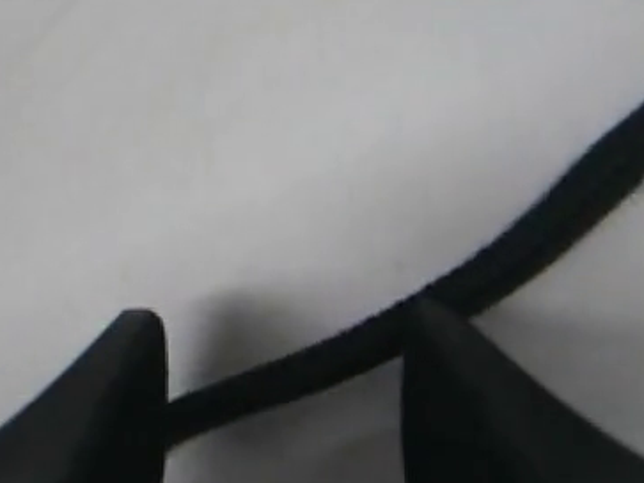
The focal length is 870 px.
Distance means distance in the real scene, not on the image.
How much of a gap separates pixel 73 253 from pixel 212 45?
0.127 feet

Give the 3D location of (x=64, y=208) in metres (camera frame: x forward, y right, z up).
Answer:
(0.135, -0.040, 0.005)

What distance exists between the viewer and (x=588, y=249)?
4.69 inches

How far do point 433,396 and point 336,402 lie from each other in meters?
0.024

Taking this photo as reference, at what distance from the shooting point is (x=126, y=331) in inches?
4.19

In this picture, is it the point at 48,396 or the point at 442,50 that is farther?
the point at 442,50

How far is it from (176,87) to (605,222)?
0.064 metres

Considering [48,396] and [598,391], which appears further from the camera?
[598,391]

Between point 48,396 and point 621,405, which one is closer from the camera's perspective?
point 48,396

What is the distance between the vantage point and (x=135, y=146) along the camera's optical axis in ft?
0.435

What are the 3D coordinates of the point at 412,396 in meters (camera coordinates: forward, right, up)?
(0.119, 0.012, -0.020)

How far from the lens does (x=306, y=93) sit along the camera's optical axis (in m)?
0.127

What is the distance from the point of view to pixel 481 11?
0.400ft

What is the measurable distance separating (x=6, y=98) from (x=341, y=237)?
0.060 meters

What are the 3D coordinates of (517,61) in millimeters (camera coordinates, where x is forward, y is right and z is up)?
(121, 27, 25)

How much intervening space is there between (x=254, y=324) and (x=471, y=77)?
4.7cm

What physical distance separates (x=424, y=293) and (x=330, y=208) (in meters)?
0.018

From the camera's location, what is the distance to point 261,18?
129mm

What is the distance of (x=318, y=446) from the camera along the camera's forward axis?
0.128m

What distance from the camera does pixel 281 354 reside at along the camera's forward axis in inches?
5.03

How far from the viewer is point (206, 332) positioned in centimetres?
12.9
